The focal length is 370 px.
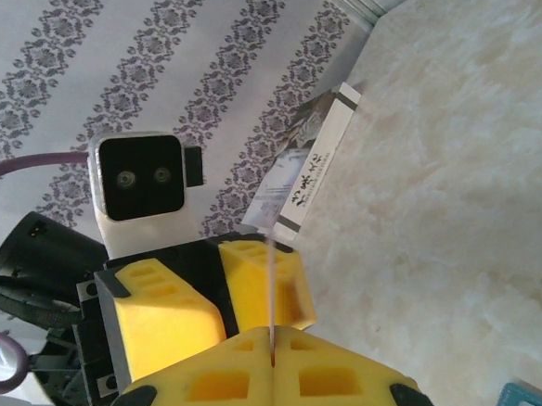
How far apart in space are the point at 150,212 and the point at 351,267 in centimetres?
27.5

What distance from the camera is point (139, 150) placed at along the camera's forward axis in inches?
7.10

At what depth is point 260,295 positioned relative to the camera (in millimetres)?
152

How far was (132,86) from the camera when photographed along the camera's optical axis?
2.145 feet

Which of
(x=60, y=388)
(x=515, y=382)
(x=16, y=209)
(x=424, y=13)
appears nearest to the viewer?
(x=515, y=382)

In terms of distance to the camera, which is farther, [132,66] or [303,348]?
[132,66]

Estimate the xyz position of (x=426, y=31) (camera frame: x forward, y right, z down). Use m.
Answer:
(0.528, 0.225, -0.249)

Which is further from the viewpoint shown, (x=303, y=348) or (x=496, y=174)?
(x=496, y=174)

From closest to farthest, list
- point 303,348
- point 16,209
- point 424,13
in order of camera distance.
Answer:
point 303,348
point 424,13
point 16,209

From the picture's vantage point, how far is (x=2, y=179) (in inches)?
23.83

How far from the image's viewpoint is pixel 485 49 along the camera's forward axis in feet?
1.275

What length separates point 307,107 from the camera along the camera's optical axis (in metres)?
0.708

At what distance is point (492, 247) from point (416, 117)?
220mm

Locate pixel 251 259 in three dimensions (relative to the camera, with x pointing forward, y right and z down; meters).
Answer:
(0.160, -0.008, 0.025)

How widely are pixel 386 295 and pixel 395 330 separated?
0.125 feet

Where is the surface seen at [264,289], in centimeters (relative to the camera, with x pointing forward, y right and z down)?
(14.8, -0.3, 3.5)

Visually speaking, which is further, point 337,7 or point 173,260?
point 337,7

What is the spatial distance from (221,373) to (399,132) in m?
0.441

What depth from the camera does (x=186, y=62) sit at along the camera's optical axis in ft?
2.228

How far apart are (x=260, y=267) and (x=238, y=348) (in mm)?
72

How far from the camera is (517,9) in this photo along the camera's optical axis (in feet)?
1.236

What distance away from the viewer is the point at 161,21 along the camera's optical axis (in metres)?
0.659

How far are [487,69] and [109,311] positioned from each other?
0.408 meters
